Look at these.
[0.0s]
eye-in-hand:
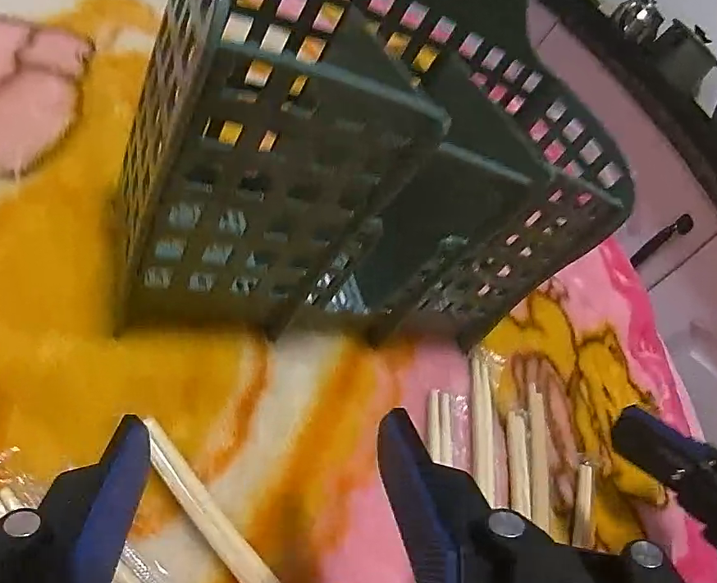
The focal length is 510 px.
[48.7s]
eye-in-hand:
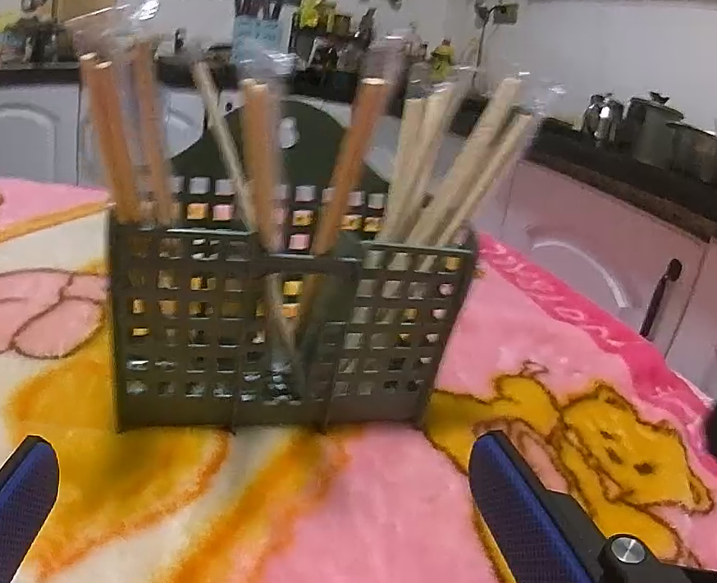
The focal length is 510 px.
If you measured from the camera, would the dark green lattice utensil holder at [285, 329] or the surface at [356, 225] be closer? The nearer one is the dark green lattice utensil holder at [285, 329].
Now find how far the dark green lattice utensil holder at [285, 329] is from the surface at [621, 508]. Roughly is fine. Somewhere around 218 mm.
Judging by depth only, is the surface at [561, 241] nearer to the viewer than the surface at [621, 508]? no
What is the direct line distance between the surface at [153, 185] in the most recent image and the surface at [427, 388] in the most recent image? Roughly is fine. About 182 mm.
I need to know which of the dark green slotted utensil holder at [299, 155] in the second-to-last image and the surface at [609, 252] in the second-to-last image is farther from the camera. The surface at [609, 252] in the second-to-last image is more distant.
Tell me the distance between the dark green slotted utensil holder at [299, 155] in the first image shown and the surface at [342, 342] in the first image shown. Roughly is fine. Just about 101 mm.
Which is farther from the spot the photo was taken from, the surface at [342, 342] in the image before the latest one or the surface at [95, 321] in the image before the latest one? The surface at [342, 342] in the image before the latest one lies farther out.
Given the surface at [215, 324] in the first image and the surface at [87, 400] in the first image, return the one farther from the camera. The surface at [215, 324] in the first image is more distant.
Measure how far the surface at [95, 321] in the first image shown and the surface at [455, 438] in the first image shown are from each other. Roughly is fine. They're about 153 mm apart.
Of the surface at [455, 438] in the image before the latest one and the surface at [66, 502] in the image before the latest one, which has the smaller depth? The surface at [66, 502] in the image before the latest one is the nearer one.
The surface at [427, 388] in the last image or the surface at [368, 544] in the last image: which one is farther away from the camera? The surface at [427, 388] in the last image sits farther back.
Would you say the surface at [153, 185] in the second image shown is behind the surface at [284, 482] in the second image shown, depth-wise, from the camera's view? no
